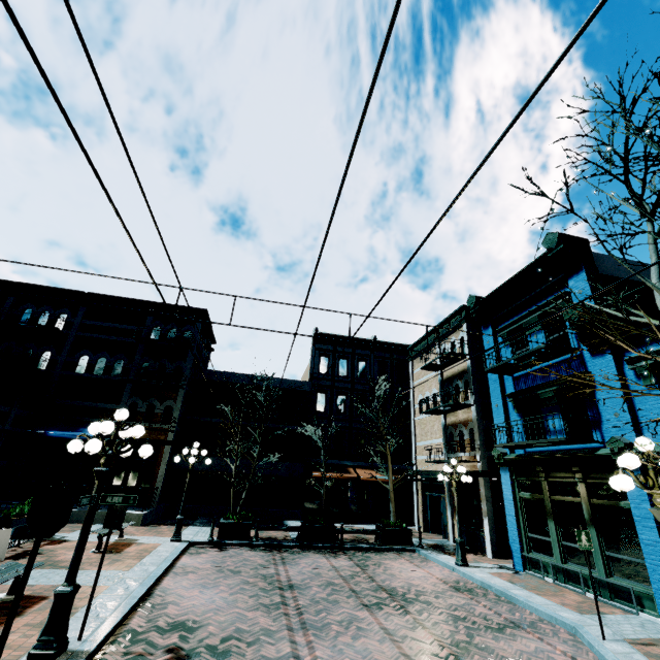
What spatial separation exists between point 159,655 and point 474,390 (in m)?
15.3

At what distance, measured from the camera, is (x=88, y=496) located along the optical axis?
5.52 metres

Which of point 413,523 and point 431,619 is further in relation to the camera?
point 413,523

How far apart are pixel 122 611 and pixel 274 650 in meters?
3.27

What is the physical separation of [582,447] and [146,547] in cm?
1535

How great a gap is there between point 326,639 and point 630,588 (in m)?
8.27

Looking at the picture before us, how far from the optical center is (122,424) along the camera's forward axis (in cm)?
636

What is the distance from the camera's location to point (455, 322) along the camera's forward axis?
19531 mm

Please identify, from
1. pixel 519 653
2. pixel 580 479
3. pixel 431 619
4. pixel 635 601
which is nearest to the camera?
pixel 519 653

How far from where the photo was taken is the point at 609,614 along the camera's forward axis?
8453mm

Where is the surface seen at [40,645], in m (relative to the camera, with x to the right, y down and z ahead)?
(-4.32, 4.71, 4.93)

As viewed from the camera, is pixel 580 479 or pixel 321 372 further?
pixel 321 372

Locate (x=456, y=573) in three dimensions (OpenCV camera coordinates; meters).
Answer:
(4.46, 8.61, 11.66)

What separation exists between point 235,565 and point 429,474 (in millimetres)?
12891

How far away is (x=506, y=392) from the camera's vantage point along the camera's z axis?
47.3ft

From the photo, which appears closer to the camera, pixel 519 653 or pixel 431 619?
pixel 519 653

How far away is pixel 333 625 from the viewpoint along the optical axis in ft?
23.0

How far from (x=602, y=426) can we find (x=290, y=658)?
10490 mm

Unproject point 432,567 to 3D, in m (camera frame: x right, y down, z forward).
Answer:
(3.82, 8.84, 12.27)

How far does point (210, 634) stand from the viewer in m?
6.27

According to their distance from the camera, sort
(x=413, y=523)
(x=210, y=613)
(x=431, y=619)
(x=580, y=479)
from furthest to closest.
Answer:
1. (x=413, y=523)
2. (x=580, y=479)
3. (x=431, y=619)
4. (x=210, y=613)

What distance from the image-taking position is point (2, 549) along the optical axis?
9.28m

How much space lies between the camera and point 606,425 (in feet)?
33.0
